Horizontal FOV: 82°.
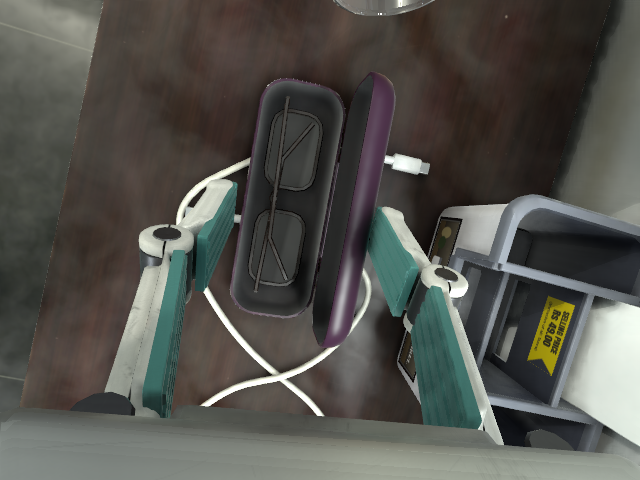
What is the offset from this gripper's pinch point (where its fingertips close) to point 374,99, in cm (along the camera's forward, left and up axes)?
(0.0, -3.3, 6.2)

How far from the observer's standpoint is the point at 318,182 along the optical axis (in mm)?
240

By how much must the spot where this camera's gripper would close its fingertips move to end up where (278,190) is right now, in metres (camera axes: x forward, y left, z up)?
(0.060, 0.019, 0.027)

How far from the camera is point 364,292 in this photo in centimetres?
26.1

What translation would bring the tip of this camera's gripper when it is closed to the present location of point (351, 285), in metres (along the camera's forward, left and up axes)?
(0.011, -0.023, -0.027)

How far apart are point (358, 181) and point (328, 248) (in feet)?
0.213

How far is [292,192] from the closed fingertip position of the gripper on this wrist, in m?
0.073

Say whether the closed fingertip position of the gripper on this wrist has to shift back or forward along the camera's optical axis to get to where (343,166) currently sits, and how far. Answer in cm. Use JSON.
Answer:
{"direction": "forward", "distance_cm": 5.3}

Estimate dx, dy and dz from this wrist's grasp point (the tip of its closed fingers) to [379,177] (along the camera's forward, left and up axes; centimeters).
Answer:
(1.0, -3.6, 2.7)

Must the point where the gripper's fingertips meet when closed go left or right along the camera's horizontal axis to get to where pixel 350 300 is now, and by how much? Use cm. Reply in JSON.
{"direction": "right", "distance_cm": 2.2}

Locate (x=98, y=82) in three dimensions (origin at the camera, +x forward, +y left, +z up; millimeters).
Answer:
(223, 135, 96)

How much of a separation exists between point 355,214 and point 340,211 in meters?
0.050

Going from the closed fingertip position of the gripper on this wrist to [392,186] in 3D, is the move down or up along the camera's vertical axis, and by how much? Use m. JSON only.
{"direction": "up", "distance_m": 0.033}

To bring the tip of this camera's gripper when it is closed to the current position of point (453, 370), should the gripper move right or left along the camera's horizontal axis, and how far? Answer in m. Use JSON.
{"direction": "right", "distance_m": 0.041}

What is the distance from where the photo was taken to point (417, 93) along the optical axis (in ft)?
0.817

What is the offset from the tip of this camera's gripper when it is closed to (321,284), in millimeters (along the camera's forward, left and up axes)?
(60, -8, -32)

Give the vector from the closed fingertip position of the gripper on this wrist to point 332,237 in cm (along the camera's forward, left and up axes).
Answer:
(5.8, -1.5, -0.3)

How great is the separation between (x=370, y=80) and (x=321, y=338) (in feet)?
0.469

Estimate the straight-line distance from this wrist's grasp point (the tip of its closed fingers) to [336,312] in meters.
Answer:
0.045

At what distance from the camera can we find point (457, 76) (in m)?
0.251
